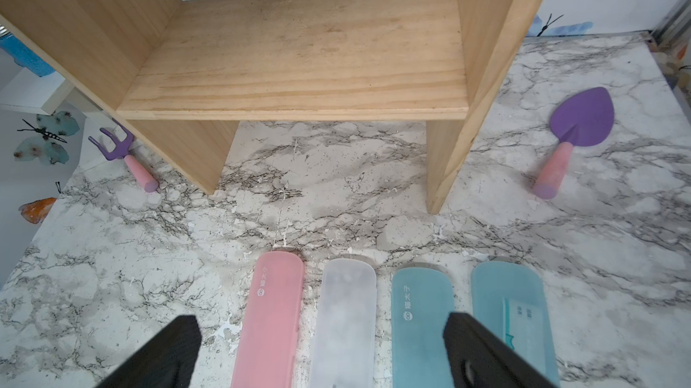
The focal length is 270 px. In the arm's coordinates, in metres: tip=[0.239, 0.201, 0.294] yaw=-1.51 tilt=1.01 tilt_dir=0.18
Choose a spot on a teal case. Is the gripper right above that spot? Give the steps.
Teal case: pixel (421, 286)
Spot straight below the gripper: (359, 345)
Error right in the image: about 0.086 m
Error up in the image: about 0.062 m
Image right, in the arm's axes = (cos(yaw), sin(yaw)) = (cos(-1.51), sin(-1.51)) = (0.061, -0.998)
Image up, in the arm's axes = (-sin(yaw), cos(yaw)) = (0.998, 0.061)
Move = error right * image right + error up * image up = 0.086 * (0.061, -0.998) + 0.062 * (0.998, 0.061) = (0.067, -0.082) m
Goal = tip + move = (0.239, 0.201) + (0.067, -0.082) = (0.306, 0.119) m
Distance to move = sqrt(0.067^2 + (-0.082)^2) = 0.106 m
Lined up (within 0.02 m)? 0.106 >= 0.02, so no
